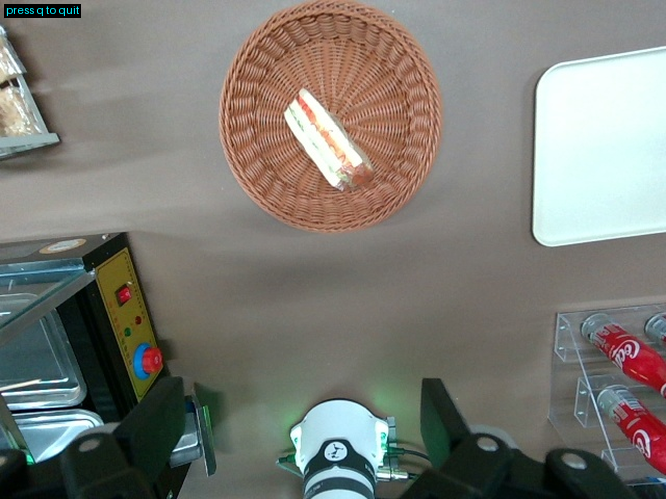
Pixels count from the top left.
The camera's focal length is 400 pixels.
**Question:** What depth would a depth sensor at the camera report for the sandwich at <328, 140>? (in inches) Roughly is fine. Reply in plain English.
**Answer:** I'd say 20 inches.

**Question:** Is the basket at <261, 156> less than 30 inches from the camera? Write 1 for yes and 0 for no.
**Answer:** 1

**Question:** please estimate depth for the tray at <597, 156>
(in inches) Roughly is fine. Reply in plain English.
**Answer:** 23 inches.

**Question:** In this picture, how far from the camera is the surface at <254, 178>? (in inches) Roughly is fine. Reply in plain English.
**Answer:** 23 inches or so.

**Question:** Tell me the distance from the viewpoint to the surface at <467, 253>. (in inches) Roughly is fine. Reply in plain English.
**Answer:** Close to 26 inches.

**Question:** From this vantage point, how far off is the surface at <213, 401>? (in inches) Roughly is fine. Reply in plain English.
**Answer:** Estimated at 30 inches.

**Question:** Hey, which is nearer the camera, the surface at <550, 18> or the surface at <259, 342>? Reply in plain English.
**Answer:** That's the surface at <550, 18>.

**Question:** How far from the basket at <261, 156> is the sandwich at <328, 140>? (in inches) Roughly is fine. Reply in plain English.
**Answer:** About 5 inches.

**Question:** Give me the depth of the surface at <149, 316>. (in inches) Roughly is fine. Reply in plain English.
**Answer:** I'd estimate 28 inches.

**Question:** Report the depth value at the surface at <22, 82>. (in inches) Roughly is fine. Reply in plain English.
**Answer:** It's about 22 inches away.

